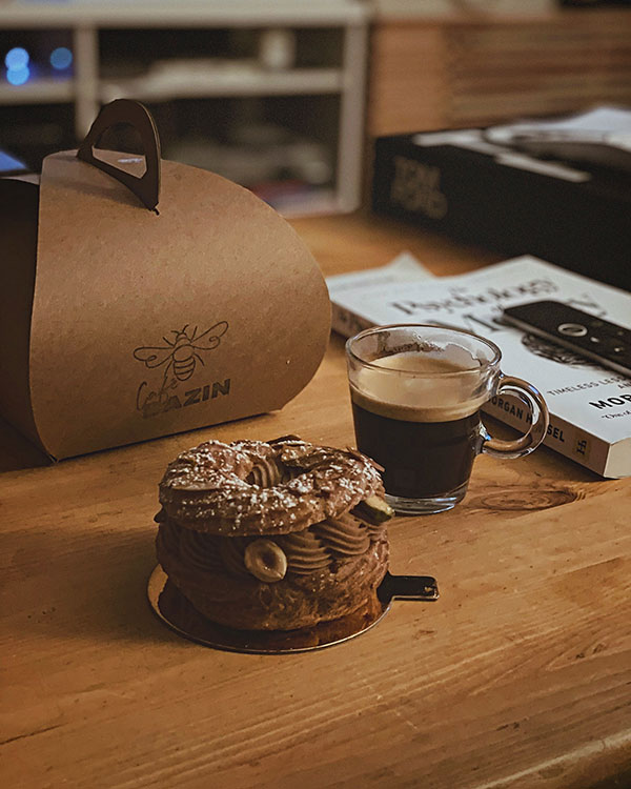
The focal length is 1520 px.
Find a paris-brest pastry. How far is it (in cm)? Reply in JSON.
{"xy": [273, 531], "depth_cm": 55.8}
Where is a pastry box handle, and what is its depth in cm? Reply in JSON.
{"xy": [148, 143], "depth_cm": 69.8}
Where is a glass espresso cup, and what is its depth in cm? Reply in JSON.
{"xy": [430, 410], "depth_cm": 64.7}
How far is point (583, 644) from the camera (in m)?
0.585
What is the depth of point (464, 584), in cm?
61.6
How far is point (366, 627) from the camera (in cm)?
58.5
